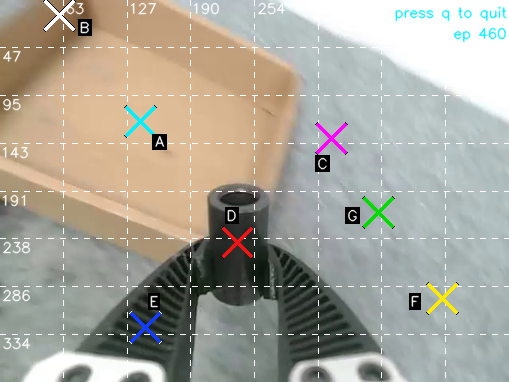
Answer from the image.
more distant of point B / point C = Point C
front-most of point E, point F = Point E
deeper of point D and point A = Point A
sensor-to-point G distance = 31.5 centimetres
